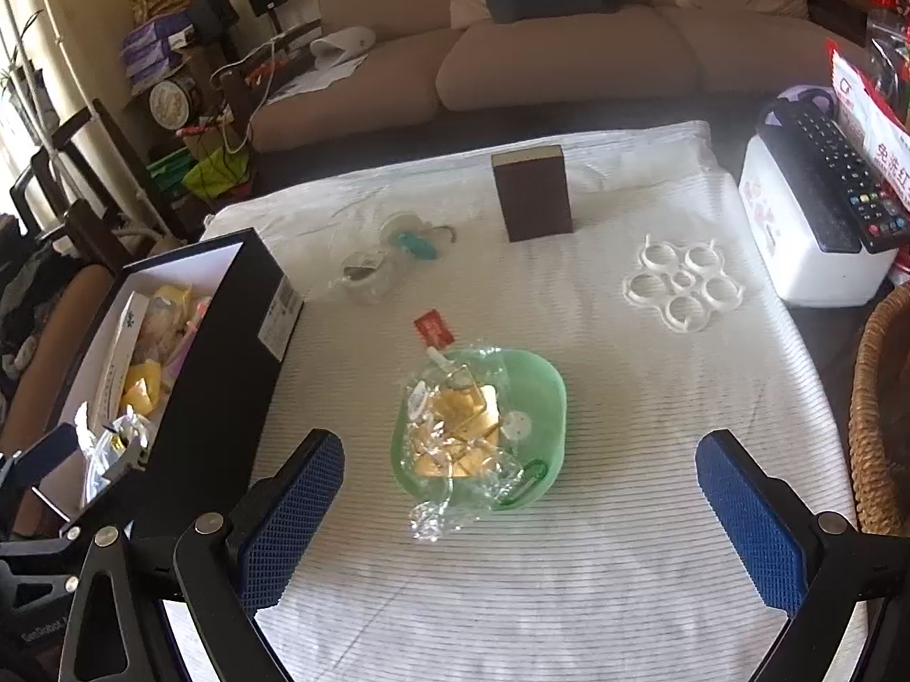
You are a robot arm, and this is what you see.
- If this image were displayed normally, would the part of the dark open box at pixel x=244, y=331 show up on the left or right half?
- Left.
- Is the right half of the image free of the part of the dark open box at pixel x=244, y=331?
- Yes.
